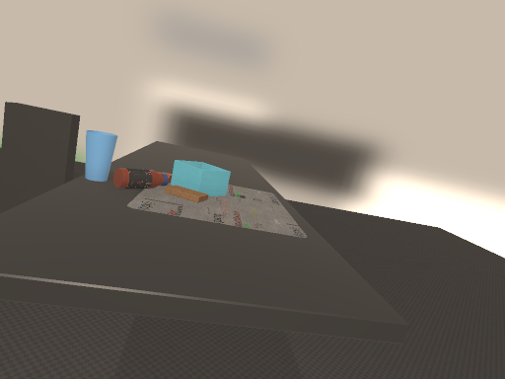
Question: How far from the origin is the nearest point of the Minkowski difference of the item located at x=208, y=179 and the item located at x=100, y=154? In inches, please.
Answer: 6.0 inches

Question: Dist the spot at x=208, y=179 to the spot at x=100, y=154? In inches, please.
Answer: 10.0 inches

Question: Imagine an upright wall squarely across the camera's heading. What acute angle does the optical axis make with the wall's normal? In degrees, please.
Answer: 10 deg

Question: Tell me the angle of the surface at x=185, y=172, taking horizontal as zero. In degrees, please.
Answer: 90 deg

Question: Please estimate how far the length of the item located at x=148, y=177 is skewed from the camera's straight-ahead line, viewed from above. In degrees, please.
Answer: 42 deg

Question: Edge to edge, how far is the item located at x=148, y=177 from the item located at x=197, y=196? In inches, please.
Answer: 0.5 inches

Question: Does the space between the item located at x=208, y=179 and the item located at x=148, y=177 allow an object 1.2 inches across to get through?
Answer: yes

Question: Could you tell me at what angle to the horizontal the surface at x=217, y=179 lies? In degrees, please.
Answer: 90 deg

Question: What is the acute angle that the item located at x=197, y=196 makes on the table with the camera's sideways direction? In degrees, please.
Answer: 19 deg

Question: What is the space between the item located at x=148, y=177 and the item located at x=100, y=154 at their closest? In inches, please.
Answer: 1.3 inches

